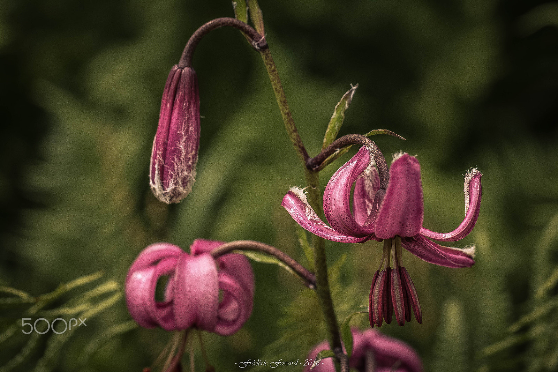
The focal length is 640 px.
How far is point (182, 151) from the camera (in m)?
0.152
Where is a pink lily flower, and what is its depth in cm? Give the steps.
Position in the image: (386, 225)
Endpoints: (291, 188), (464, 267)
Span in the image = √((464 − 291)² + (267 − 188)²) = 190 px
Real span ≈ 4.0 cm
Depth = focal length × real span / span in the image = 640 × 4.0 / 190 = 13.5 cm
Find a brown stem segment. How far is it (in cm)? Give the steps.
Position in the image: (269, 251)
Endpoints: (224, 243), (315, 277)
Span in the image = √((315 − 224)² + (277 − 243)²) = 97 px
Real span ≈ 2.4 cm
Depth = focal length × real span / span in the image = 640 × 2.4 / 97 = 15.8 cm
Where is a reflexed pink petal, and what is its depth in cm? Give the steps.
Position in the image: (342, 196)
Endpoints: (340, 232), (360, 148)
Span in the image = √((360 − 340)² + (232 − 148)²) = 86 px
Real span ≈ 1.8 cm
Depth = focal length × real span / span in the image = 640 × 1.8 / 86 = 13.4 cm
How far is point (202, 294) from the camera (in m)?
0.160
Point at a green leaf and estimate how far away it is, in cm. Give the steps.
Position in the image: (266, 260)
Endpoints: (233, 251), (300, 277)
Span in the image = √((300 − 233)² + (277 − 251)²) = 72 px
Real span ≈ 1.8 cm
Depth = focal length × real span / span in the image = 640 × 1.8 / 72 = 16.0 cm
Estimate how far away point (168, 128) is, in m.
0.154
